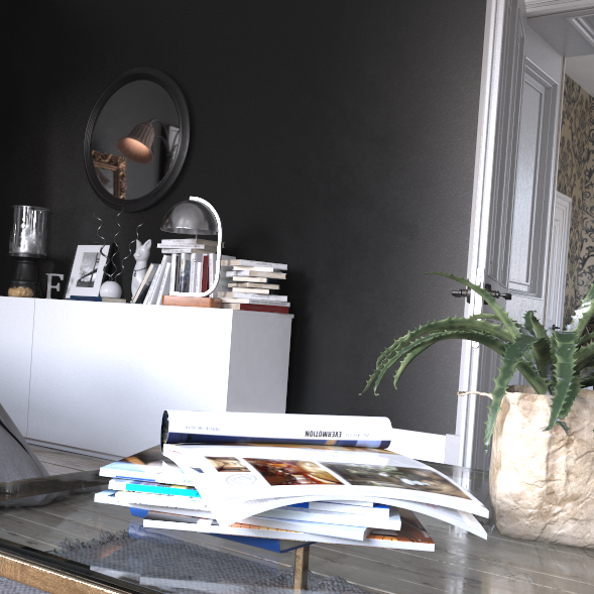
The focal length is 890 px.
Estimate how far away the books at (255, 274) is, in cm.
488.1
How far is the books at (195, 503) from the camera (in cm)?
113.1
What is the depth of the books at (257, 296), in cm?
487.9
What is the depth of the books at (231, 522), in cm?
112.3
